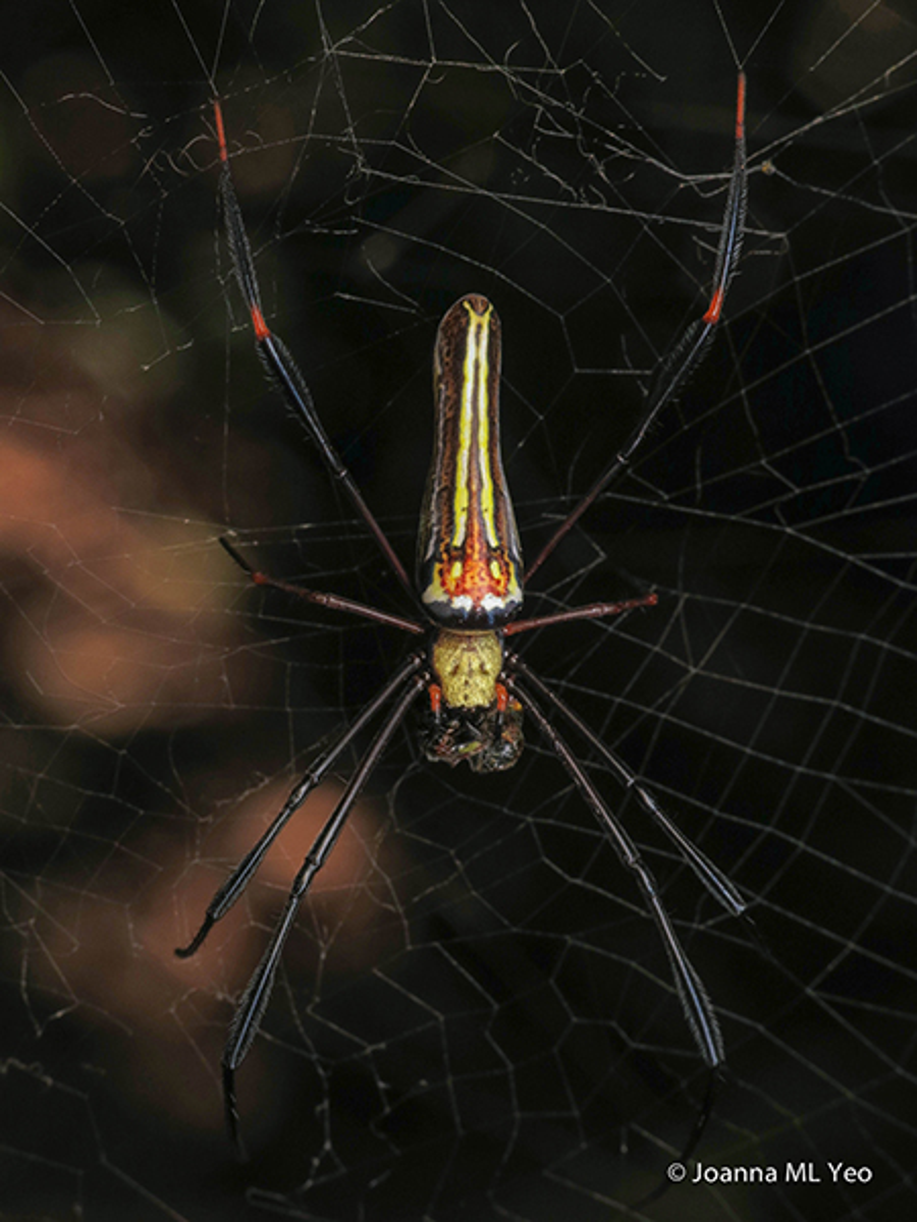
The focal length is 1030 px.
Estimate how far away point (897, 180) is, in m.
0.14
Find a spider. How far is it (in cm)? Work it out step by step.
Pixel: (469, 612)
Endpoints: (233, 1141), (738, 82)
Size in pixels = √((738 − 233)² + (1141 − 82)²) = 1173 px
Actual size ≈ 13.0 cm
Distance = focal length × actual size / size in pixels = 1030 × 13.0 / 1173 = 11.4 cm
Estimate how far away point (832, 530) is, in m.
0.16
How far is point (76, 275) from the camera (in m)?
0.12
